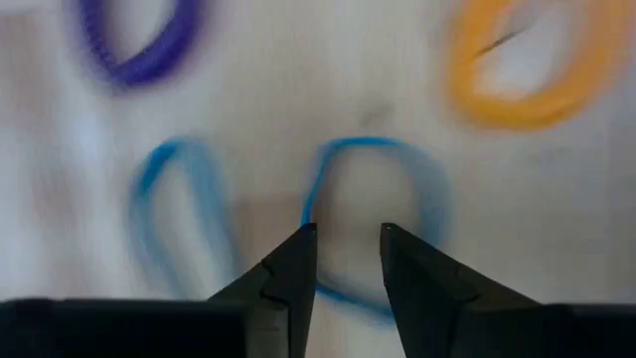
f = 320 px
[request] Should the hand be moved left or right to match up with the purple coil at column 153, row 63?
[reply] left
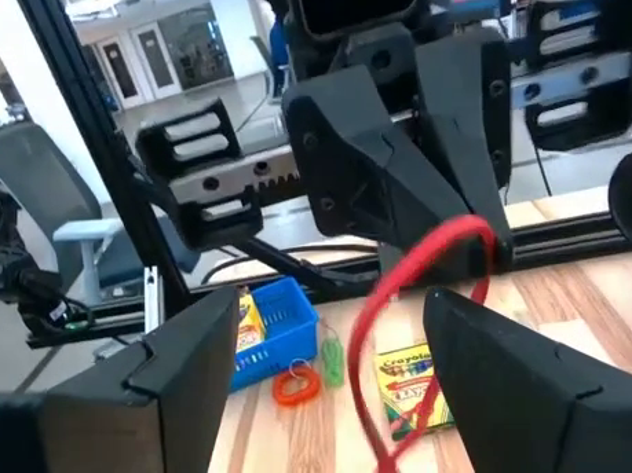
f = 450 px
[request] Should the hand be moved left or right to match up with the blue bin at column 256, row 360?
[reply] left
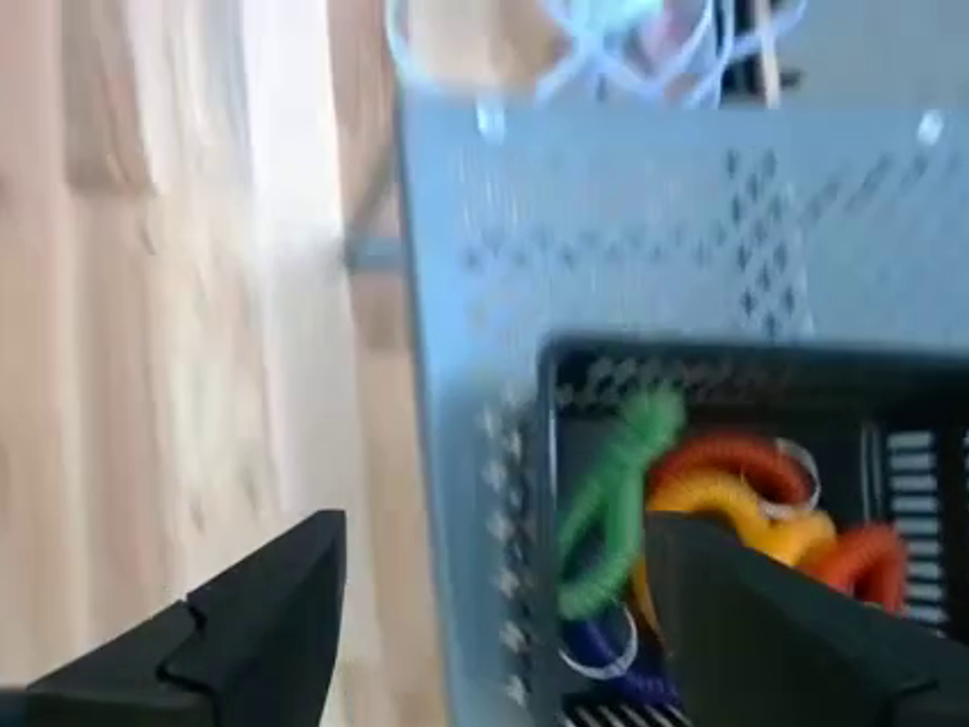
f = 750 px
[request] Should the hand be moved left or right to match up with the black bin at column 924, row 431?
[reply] right
